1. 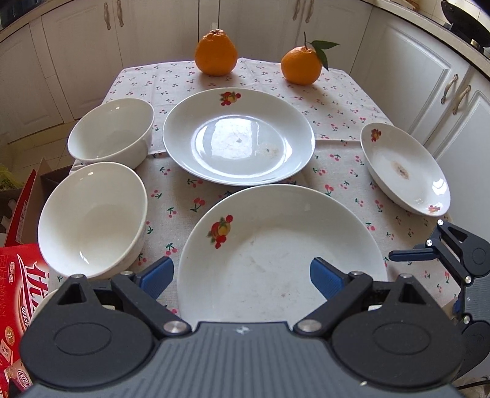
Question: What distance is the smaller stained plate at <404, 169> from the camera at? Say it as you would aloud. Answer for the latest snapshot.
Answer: Thirty centimetres

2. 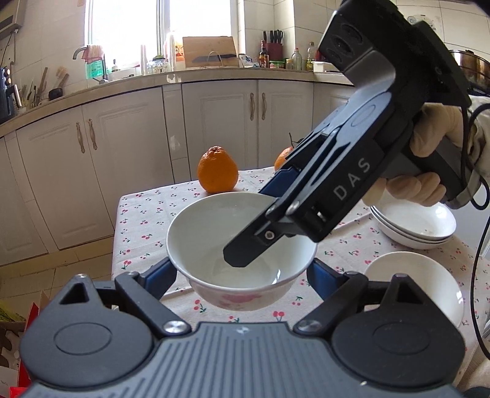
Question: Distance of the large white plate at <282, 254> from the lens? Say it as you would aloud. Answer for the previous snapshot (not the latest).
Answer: Twenty-one centimetres

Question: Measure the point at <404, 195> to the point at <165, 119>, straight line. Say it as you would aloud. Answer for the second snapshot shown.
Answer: One hundred one centimetres

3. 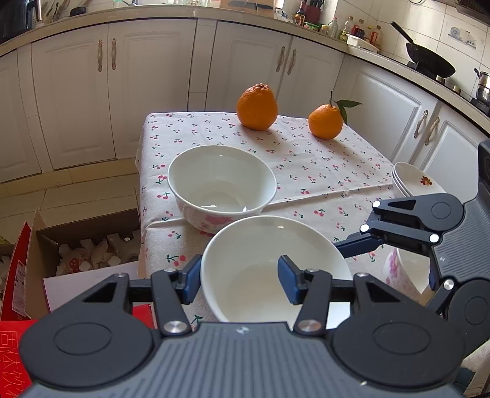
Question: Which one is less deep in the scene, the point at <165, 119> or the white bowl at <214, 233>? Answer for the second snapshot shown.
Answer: The white bowl at <214, 233>

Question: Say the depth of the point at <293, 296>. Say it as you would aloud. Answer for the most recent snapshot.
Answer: Ten centimetres

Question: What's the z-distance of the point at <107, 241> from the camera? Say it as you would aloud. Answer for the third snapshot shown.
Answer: Sixty centimetres

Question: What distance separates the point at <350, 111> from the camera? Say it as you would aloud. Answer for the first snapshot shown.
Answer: Thirty-eight centimetres

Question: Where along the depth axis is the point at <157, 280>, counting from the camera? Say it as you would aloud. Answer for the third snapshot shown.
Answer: Nine centimetres

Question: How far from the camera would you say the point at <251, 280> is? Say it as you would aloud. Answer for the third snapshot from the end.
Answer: Nineteen centimetres

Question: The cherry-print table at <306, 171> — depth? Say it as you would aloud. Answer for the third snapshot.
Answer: Thirty-seven centimetres

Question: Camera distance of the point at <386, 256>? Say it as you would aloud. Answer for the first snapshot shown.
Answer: Twenty-two centimetres

